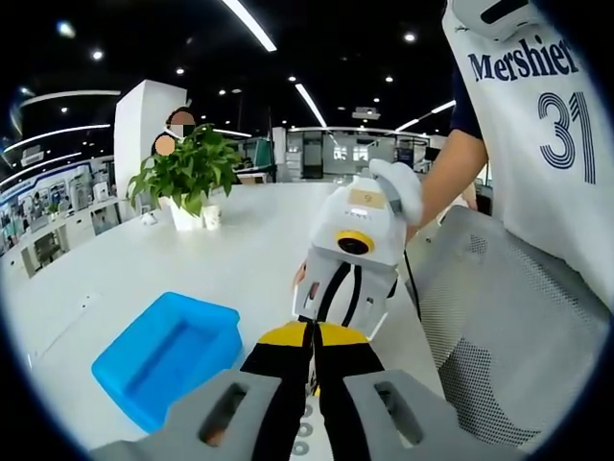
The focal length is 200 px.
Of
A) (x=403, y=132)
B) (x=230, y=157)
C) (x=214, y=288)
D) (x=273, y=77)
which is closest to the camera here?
(x=214, y=288)

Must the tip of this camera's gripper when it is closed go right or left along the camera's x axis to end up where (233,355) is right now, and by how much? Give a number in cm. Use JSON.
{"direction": "left", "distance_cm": 8.9}

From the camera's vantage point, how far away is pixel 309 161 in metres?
5.223

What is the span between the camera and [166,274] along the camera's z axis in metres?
0.343

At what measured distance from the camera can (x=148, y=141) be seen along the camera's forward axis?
6.833ft

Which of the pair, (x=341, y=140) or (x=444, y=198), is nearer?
(x=444, y=198)

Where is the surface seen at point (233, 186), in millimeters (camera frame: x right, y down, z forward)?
(-682, -397, 1677)

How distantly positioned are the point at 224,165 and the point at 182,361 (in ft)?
1.750

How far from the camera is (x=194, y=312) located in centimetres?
21.2

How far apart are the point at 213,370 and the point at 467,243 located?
34.7 cm

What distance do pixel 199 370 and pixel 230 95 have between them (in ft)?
15.446

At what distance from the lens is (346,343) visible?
0.275ft

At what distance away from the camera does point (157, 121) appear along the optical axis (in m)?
2.147

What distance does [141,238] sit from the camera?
522mm

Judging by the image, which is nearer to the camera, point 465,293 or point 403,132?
point 465,293

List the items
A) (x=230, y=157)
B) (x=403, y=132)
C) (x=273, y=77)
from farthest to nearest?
(x=403, y=132), (x=273, y=77), (x=230, y=157)

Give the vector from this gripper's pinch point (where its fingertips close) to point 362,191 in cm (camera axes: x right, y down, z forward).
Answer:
(3.3, -8.6, 2.1)

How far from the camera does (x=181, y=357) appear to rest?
170 mm

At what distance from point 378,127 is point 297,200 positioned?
16.754 feet

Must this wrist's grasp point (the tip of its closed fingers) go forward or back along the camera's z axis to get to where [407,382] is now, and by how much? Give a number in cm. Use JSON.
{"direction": "back", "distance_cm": 7.0}

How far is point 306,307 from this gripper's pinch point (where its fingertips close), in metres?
0.055

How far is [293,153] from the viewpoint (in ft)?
16.947

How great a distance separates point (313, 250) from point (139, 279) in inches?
15.60

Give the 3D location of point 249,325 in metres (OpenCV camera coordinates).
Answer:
(-0.081, 0.125, 0.243)

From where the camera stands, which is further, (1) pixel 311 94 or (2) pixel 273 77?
(1) pixel 311 94

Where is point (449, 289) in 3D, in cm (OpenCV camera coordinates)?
(19.8, 8.3, 23.1)

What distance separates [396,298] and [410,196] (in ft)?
0.720
